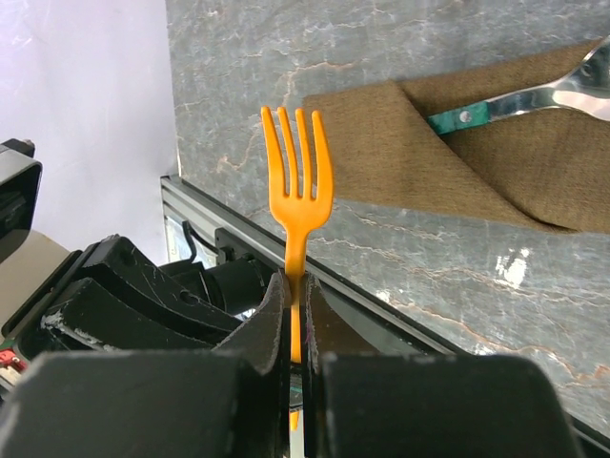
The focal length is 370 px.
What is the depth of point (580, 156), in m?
0.174
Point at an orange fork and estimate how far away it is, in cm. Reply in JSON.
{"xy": [303, 214], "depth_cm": 14.2}
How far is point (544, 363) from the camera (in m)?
0.034
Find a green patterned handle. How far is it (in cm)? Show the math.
Position in the image: (473, 114)
Opposite edges: (431, 125), (488, 111)
Size in pixels = sqrt((488 - 431)^2 + (125 - 111)^2) = 59 px
Actual size ≈ 3.2 cm
Distance = focal length * actual size / size in pixels = 370 * 3.2 / 59 = 20.1 cm
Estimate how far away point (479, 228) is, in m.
0.238
